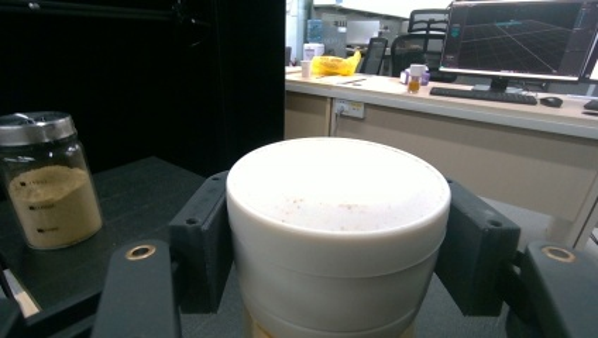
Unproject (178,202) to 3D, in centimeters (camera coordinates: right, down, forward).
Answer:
(-13.2, 3.7, 33.7)

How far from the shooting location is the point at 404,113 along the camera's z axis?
1.373m

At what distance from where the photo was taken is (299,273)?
0.066 m

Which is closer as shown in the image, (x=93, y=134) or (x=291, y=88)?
(x=93, y=134)

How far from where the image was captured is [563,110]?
115.2 centimetres

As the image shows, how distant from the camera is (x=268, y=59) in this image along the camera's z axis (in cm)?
136.5

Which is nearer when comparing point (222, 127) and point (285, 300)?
point (285, 300)

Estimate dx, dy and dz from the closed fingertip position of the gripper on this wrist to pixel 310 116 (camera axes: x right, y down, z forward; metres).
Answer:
(0.058, -0.290, 1.545)

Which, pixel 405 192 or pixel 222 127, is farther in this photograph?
pixel 222 127

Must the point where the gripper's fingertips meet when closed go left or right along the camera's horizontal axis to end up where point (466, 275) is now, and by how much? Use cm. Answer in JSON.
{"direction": "right", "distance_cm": 3.3}

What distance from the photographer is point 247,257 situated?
73mm

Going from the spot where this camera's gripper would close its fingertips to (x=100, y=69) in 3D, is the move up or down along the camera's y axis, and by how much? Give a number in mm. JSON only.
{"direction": "up", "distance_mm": 385}

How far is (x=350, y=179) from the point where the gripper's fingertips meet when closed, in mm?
32

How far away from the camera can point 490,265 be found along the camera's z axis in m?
0.071

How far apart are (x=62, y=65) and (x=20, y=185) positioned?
1.082 metres

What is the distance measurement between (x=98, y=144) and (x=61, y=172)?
112.5 centimetres

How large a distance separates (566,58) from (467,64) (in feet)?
1.228

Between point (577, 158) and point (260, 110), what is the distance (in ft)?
4.184

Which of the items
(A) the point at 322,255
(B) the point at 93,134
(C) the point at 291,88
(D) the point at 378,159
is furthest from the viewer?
(C) the point at 291,88

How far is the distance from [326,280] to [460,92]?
1556 mm

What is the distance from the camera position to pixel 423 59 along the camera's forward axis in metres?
2.009

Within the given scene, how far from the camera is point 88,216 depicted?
275 millimetres

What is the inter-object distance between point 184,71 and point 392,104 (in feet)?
3.186

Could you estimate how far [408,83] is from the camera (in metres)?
1.533

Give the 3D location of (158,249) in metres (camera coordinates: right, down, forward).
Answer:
(-0.031, 0.018, 0.067)

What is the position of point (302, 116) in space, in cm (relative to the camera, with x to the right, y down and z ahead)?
(2.2, -28.9, 168.8)

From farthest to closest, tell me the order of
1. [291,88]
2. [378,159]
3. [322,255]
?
[291,88] → [378,159] → [322,255]
